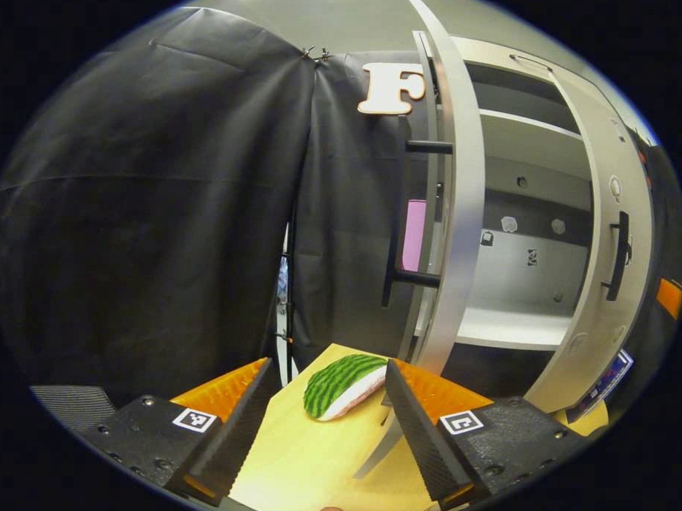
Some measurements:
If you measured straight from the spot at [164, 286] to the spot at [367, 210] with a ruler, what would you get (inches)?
My estimate is 23.3 inches.
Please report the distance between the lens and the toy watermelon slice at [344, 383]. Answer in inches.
17.3 inches or so.
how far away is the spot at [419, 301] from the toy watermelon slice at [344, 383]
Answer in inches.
It's about 10.6 inches.
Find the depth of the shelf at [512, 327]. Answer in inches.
Roughly 13.7 inches from the viewpoint.
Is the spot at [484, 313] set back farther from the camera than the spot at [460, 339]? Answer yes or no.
Yes.
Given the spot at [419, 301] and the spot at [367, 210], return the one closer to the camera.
The nearer one is the spot at [419, 301].
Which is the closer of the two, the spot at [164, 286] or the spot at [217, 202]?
The spot at [164, 286] is nearer.
